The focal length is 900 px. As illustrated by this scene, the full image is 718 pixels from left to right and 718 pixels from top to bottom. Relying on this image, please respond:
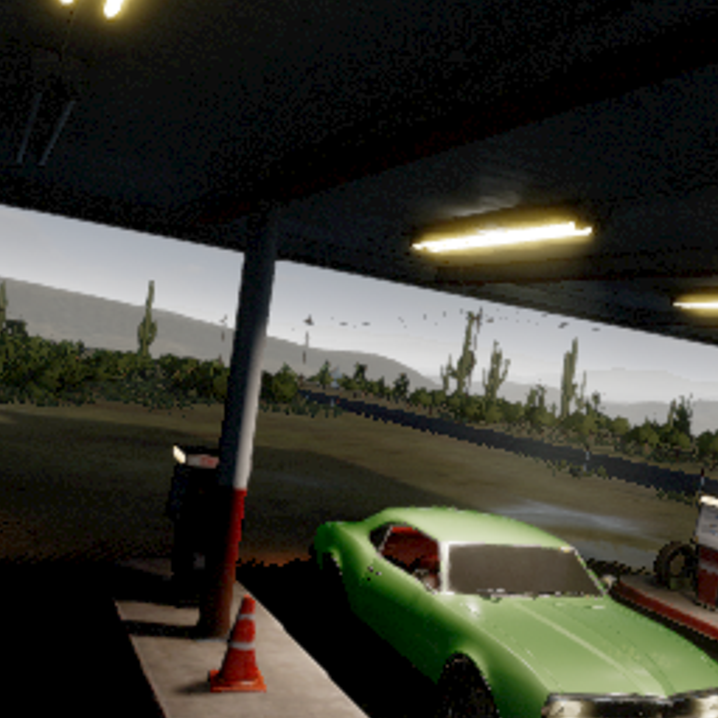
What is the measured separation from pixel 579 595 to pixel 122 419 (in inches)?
1069

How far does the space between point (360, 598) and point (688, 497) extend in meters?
19.0

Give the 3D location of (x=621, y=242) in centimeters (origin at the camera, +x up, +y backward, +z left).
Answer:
(106, -844, -248)

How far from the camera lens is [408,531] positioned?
388 inches

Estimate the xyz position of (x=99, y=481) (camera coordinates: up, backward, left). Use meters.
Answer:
(-2.39, -17.18, 4.82)

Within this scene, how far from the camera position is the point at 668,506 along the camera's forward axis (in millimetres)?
24174

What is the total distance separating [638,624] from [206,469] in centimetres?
425

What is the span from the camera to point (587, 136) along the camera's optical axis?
5.22 metres

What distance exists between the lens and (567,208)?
6.97 metres

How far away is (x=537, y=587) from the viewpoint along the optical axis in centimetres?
773

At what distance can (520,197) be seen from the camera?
721 cm

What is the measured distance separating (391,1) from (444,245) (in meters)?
5.23

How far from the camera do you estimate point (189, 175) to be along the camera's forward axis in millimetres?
8728

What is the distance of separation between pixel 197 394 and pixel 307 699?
147 ft

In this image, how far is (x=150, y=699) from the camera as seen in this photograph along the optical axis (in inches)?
260

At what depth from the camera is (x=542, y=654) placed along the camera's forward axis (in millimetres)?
6241

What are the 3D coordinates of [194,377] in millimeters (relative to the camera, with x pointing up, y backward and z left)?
(-1371, -53334, 9362)

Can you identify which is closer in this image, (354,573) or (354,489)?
(354,573)

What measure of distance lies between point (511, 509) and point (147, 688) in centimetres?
1464
